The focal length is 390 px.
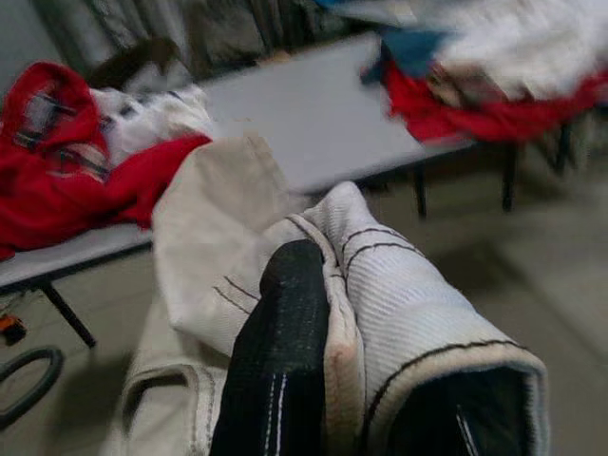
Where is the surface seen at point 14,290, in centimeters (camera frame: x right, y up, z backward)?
(-30.6, -6.6, -40.5)

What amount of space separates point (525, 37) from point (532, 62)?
5.4 centimetres

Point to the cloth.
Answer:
[219, 210]

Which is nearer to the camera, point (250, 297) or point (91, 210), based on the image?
point (250, 297)

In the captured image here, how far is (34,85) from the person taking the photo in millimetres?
546

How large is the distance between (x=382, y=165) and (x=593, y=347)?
2.898 feet

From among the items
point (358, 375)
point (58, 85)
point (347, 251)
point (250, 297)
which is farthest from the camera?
point (58, 85)

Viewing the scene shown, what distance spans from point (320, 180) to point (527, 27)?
38.9cm

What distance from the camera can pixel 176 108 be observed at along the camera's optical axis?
59.0 centimetres

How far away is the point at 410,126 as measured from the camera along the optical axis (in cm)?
50.7

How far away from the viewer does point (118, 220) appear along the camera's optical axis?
0.442 m

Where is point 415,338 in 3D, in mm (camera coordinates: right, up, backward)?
(16, -16, -56)

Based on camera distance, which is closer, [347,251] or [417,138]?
[347,251]

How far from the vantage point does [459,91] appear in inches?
19.95

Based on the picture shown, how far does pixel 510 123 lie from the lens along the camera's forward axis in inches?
17.94

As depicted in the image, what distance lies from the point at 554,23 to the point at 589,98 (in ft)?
0.511

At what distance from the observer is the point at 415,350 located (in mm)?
55

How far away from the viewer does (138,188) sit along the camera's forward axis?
17.76 inches
